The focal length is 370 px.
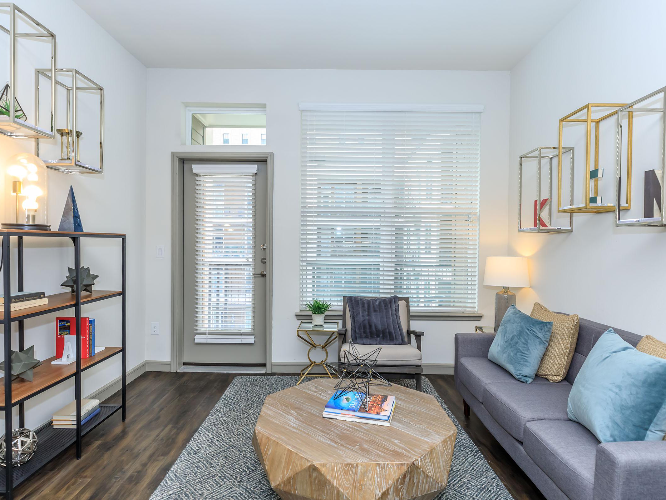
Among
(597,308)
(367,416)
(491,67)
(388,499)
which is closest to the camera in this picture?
(388,499)

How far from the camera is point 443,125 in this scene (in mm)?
3809

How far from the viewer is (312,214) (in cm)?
385

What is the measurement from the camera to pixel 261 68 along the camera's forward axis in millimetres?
3792

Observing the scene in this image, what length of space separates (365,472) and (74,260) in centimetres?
240

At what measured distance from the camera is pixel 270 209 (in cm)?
379

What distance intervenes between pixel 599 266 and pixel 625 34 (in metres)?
1.41

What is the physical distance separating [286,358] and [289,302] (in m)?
0.58

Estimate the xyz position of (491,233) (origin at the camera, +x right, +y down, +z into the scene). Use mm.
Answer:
(1626, -169, 3821)

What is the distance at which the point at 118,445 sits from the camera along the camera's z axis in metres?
2.43

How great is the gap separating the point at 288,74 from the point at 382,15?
49.7 inches

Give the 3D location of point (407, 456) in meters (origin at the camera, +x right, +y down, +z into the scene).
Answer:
(0.32, 0.88, 1.59)

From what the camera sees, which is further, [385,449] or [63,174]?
[63,174]

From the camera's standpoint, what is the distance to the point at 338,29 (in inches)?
120

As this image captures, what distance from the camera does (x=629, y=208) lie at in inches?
82.7

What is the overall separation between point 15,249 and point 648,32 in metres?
3.88

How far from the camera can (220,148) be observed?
3.82 meters

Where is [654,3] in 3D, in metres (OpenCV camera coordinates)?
(1.75, -1.34, 2.02)

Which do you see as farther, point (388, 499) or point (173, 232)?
point (173, 232)

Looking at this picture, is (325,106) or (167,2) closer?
(167,2)

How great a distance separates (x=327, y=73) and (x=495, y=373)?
3140mm

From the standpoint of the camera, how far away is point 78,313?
229 centimetres

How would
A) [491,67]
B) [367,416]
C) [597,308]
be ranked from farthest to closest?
[491,67]
[597,308]
[367,416]
